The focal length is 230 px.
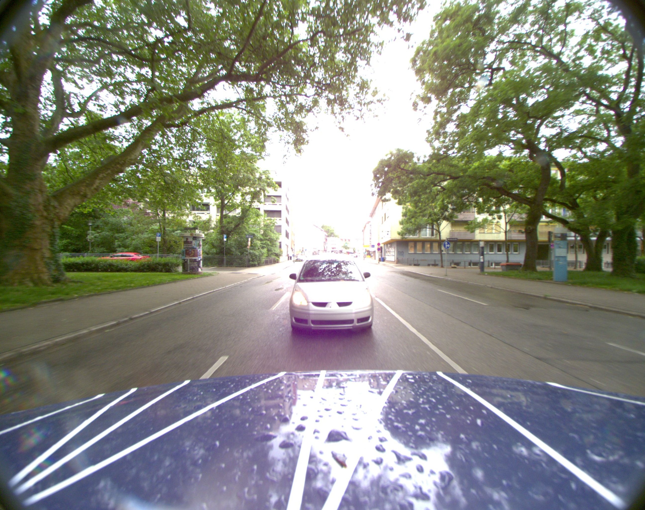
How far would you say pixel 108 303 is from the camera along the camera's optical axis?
727cm

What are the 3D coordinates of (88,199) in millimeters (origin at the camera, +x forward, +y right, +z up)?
(9339, -9679, 2373)

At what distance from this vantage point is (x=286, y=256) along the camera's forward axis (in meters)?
52.3

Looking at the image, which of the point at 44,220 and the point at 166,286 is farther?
the point at 166,286

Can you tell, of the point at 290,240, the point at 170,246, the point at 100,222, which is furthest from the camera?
the point at 290,240

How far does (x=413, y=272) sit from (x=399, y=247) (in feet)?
48.7

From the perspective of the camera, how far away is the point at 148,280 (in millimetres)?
11716

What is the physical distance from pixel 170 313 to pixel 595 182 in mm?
24377

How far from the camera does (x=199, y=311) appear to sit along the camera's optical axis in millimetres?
6930

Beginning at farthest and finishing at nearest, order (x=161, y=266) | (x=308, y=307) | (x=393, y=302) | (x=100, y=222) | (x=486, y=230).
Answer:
(x=486, y=230)
(x=100, y=222)
(x=161, y=266)
(x=393, y=302)
(x=308, y=307)

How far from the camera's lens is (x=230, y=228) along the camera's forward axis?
25.9m

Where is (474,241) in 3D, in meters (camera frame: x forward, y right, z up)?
(35.74, 23.76, 2.57)

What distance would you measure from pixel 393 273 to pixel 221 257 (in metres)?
18.8

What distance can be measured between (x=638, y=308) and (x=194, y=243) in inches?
780

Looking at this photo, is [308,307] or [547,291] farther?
[547,291]

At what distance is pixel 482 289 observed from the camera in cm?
1119

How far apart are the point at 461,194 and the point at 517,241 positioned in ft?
76.6

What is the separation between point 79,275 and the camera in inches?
554

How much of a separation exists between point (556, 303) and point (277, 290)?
10665 mm

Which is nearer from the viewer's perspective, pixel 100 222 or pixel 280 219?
pixel 100 222

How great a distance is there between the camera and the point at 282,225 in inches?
1850

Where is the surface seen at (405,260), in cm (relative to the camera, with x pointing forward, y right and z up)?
(3549, 1278, -39)

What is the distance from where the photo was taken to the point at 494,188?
16075 millimetres
